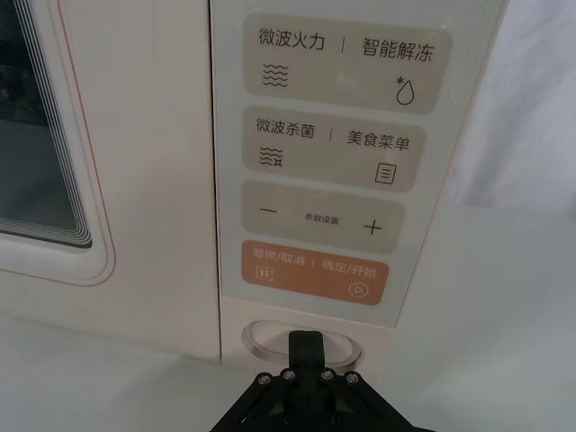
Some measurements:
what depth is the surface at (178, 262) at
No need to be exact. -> Approximately 0.16 m
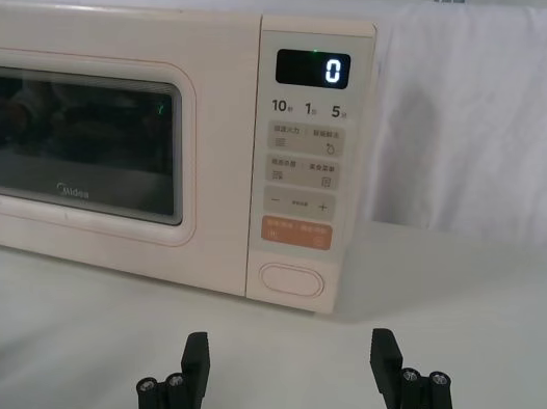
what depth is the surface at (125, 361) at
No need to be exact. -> Approximately 0.31 m
